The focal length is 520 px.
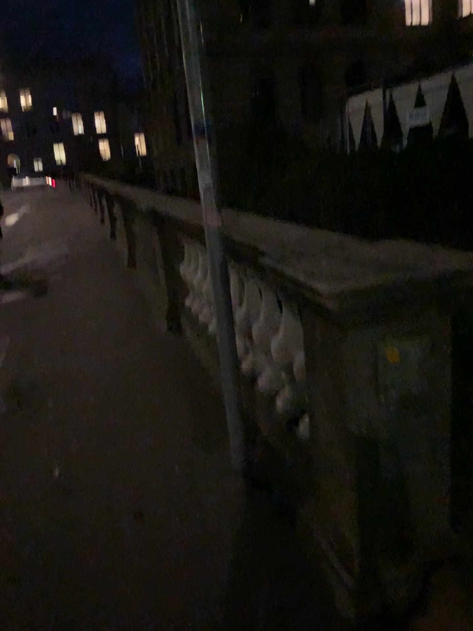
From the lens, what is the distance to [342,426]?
1608mm

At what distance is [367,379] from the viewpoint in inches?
58.5

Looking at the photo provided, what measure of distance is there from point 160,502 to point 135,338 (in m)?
2.20

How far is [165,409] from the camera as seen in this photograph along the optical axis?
3.00m

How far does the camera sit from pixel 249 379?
2844mm

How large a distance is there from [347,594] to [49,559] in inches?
43.4

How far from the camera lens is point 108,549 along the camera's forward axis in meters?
1.98

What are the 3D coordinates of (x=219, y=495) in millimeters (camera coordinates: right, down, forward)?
(-68, 786, 2201)

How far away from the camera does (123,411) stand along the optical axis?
3.03 meters

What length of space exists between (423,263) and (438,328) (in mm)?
261

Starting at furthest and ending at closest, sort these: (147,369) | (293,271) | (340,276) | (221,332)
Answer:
1. (147,369)
2. (221,332)
3. (293,271)
4. (340,276)

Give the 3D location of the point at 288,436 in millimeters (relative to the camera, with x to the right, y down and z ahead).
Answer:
(232, 562, 2301)

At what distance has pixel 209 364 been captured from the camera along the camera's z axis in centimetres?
361

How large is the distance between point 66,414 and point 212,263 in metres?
1.60

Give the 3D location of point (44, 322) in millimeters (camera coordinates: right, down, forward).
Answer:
(-1809, 136, 4953)

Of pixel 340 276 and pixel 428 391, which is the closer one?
pixel 340 276

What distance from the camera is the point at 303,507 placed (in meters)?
1.85

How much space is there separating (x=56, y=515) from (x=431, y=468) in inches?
60.0

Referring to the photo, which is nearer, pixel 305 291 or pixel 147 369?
pixel 305 291

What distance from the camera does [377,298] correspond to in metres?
1.42

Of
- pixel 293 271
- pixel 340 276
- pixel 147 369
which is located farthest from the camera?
pixel 147 369

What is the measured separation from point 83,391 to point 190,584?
182cm
